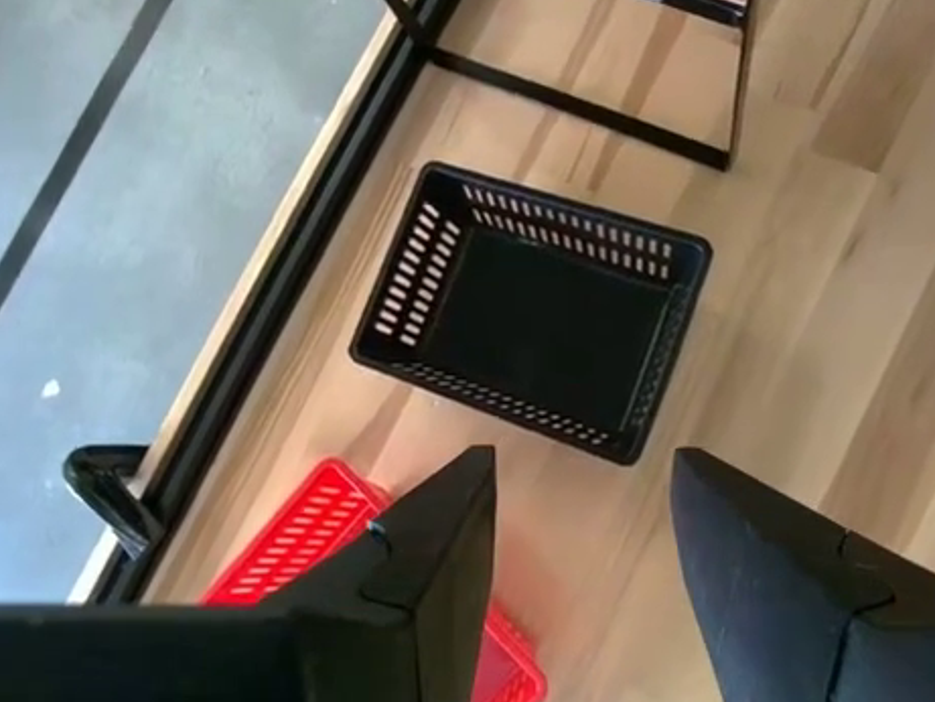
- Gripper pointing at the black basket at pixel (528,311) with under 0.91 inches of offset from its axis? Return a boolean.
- false
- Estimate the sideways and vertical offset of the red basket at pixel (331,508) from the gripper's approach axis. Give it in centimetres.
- 12.2 centimetres left, 14.0 centimetres down
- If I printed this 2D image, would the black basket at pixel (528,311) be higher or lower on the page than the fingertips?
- higher
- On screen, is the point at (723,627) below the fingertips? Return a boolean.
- true
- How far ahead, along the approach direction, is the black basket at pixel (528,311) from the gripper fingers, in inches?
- 10.7 inches
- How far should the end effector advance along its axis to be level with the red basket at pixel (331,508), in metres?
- 0.212 metres
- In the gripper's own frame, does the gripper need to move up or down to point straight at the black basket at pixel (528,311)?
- down
